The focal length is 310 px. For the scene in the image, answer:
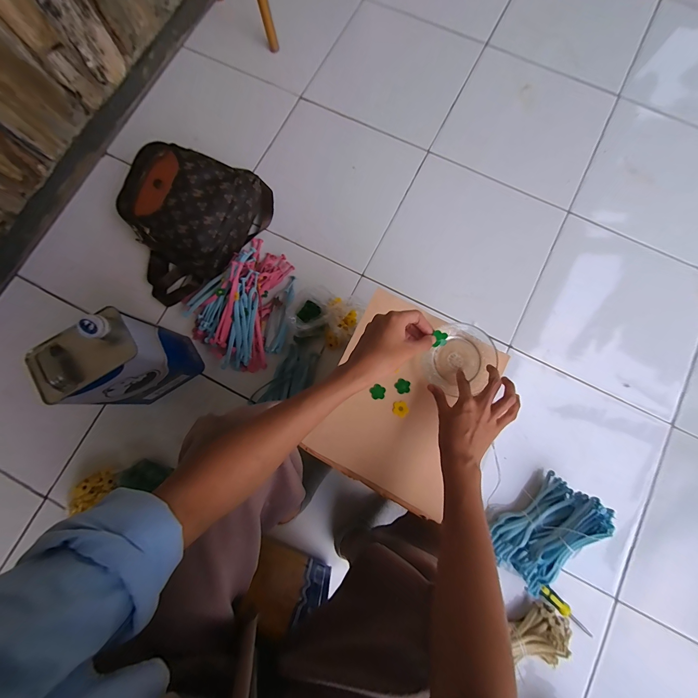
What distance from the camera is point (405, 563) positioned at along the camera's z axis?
1.173 feet

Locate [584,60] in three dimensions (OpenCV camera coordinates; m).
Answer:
(0.666, -0.817, 0.878)

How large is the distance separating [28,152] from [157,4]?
0.497 meters

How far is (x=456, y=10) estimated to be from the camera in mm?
953

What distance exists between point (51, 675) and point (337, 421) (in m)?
0.355

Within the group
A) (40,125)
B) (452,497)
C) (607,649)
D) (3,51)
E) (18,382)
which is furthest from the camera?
(607,649)

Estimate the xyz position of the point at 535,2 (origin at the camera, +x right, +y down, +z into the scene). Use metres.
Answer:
(0.541, -1.005, 0.901)

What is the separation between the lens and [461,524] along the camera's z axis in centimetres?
32.6

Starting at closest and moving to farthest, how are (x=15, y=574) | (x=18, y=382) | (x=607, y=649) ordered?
(x=15, y=574)
(x=18, y=382)
(x=607, y=649)

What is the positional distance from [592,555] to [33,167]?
1550 mm

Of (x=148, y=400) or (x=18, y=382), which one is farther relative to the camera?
(x=18, y=382)

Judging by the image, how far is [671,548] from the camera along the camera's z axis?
1048 mm

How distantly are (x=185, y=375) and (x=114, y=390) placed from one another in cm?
13.9

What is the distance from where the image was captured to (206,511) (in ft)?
0.900

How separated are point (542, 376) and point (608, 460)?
0.225 meters

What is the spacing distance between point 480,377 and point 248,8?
123.2cm

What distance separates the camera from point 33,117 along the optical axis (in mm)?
676

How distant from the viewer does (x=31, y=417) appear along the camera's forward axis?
2.934 feet

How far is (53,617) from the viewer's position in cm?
16.7

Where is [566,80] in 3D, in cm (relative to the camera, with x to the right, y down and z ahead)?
(59.0, -72.8, 84.1)

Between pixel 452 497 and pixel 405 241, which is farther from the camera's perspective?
pixel 405 241

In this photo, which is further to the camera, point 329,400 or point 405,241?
point 405,241

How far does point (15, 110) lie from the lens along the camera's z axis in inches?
25.36
